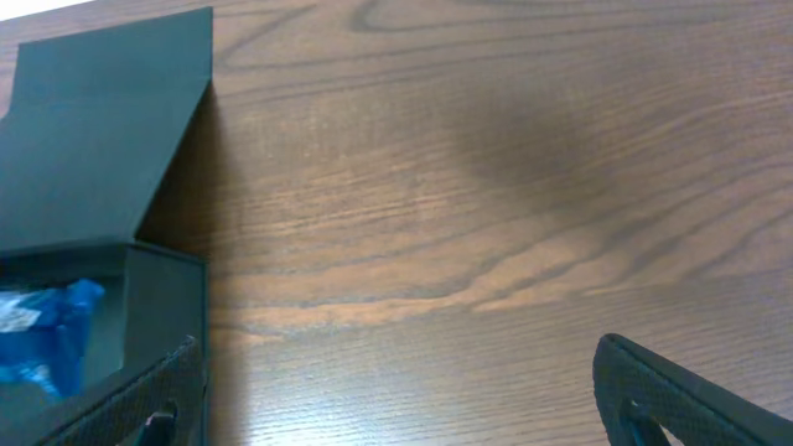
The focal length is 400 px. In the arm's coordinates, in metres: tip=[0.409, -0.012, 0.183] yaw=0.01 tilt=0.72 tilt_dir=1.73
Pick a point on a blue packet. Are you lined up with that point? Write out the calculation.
Blue packet: at (45, 315)
Where the gripper would land, going straight down: (429, 348)
Offset right in the picture ~ -0.285 m
Offset up in the picture ~ 0.019 m
Picture right, in the arm's axes = (cos(yaw), sin(yaw)) = (cos(0.01), sin(0.01)) = (1.000, 0.010)
Picture up, in the arm's axes = (-sin(yaw), cos(yaw)) = (-0.010, 1.000)
Move = offset right * picture right + offset up * picture up = -0.285 * (1.000, 0.010) + 0.019 * (-0.010, 1.000) = (-0.285, 0.016) m
Target = tip + move = (0.409, -0.012) + (-0.285, 0.016) = (0.124, 0.004) m
Distance to move = sqrt((-0.285)**2 + 0.016**2) = 0.285 m
Lined up (within 0.02 m)? 0.285 >= 0.02, so no
